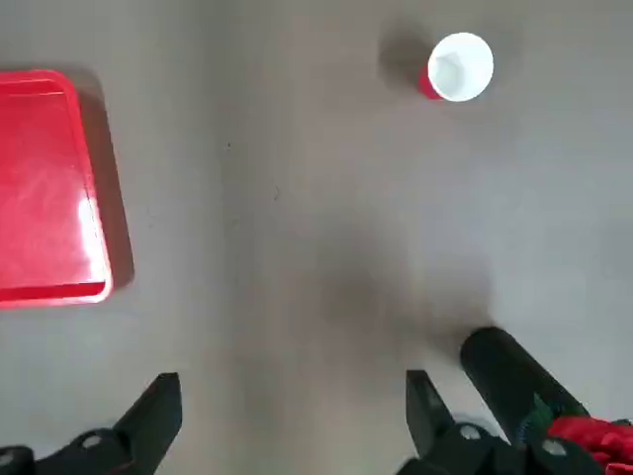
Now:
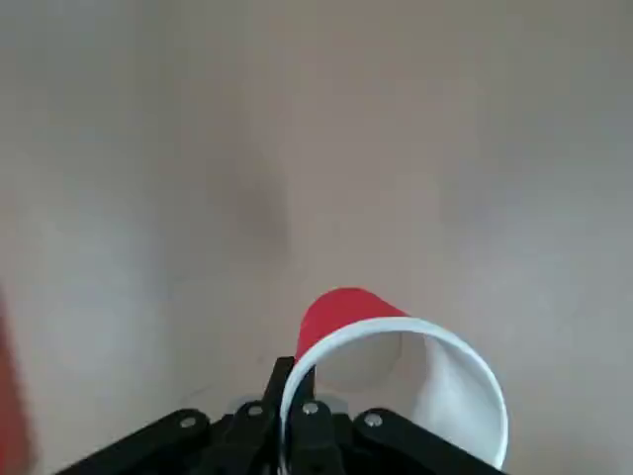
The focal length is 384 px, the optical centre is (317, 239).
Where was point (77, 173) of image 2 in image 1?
[158, 82]
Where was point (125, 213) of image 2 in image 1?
[186, 107]
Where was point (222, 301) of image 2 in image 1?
[244, 163]
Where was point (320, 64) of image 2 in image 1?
[303, 17]
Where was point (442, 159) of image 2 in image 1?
[373, 73]
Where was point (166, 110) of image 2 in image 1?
[213, 43]
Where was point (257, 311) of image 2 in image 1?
[266, 169]
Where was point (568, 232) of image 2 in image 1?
[446, 116]
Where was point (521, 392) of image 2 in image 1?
[425, 219]
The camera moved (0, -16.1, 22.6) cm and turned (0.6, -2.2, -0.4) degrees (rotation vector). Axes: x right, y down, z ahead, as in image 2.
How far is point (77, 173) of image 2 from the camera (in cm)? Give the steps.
In image 1: (158, 82)
Lens distortion: small
Corrected for the turn = (158, 82) rotated by (-0.6, 2.2, 0.4) degrees = (177, 88)
Parallax in x = 177 - 77 = 100 px
Pixels from centre = 177 - 317 = -140 px
Depth = (focal length * move right - pixels from centre * move ahead) / parallax = (384 * 0 - (-140) * 22.6) / 100 = (0 - (-3164)) / 100 = 3164 / 100 = 31.6 cm
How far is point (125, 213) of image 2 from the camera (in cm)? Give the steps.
In image 1: (186, 107)
Lens distortion: small
Corrected for the turn = (186, 107) rotated by (-0.6, 2.2, 0.4) degrees = (204, 112)
Parallax in y = 112 - 213 = -101 px
Pixels from centre = 112 - 239 = -127 px
Depth = (focal length * move down - pixels from centre * move ahead) / parallax = (384 * (-16.1) - (-127) * 22.6) / (-101) = (-6182.4 - (-2870.2)) / (-101) = -3312.2 / (-101) = 32.8 cm
